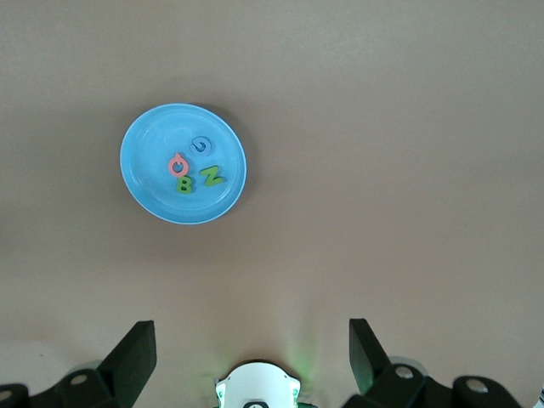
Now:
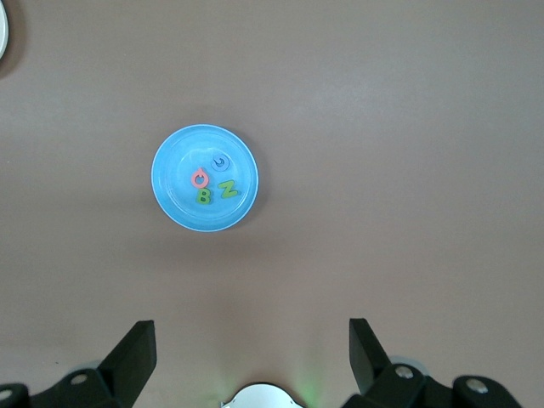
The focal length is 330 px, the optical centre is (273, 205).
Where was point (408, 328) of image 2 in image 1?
[401, 305]
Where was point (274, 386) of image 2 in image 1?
[268, 363]
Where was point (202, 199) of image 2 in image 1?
[183, 188]
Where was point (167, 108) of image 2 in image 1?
[130, 81]
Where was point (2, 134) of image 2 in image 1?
out of view
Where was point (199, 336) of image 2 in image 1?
[190, 323]
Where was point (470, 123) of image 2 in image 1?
[485, 97]
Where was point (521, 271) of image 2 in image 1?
[516, 249]
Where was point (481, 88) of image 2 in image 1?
[503, 55]
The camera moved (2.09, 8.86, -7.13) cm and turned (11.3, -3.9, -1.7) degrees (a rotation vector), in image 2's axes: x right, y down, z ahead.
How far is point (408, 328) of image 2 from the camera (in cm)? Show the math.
In image 1: (401, 305)
Lens distortion: small
Without the rotation = (401, 305) rotated by (-11.3, 3.9, 1.7) degrees = (436, 391)
Shift in y = 391 - 328 = 63 px
Pixels from centre = 391 - 205 = 186 px
Depth = (focal length × move down - pixels from centre × move ahead) / shift = (330 × 8.86 - 186 × (-7.13)) / 63 = (2923.8 - (-1326.18)) / 63 = 4249.98 / 63 = 67.5 cm
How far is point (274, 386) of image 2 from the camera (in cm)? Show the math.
In image 1: (268, 363)
Lens distortion: small
Without the rotation = (268, 363) rotated by (-11.3, 3.9, 1.7) degrees = (285, 453)
Shift in y = 453 - 386 = 67 px
Pixels from centre = 453 - 205 = 248 px
Depth = (focal length × move down - pixels from centre × move ahead) / shift = (330 × 8.86 - 248 × (-7.13)) / 67 = (2923.8 - (-1768.24)) / 67 = 4692.04 / 67 = 70.0 cm
